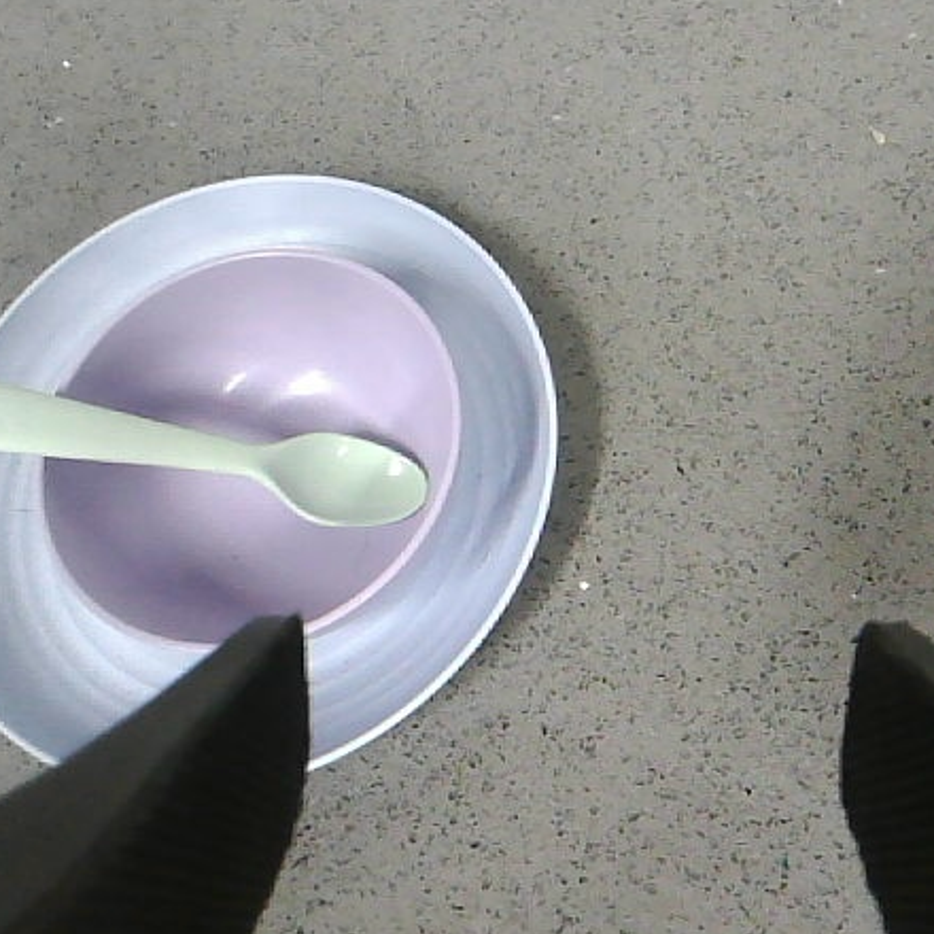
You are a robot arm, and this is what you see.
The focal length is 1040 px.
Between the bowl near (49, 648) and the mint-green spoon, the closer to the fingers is the mint-green spoon.
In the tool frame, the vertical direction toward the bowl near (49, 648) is down.
